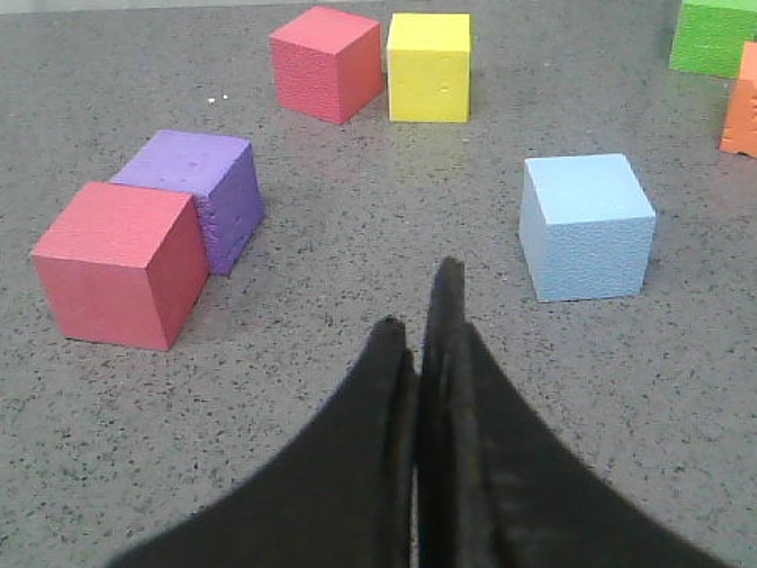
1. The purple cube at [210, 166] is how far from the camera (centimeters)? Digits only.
43.9
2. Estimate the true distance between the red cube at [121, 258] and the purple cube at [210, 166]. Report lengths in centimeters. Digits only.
8.4
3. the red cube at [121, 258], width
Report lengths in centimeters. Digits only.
9.3
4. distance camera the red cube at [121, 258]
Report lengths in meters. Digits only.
0.375
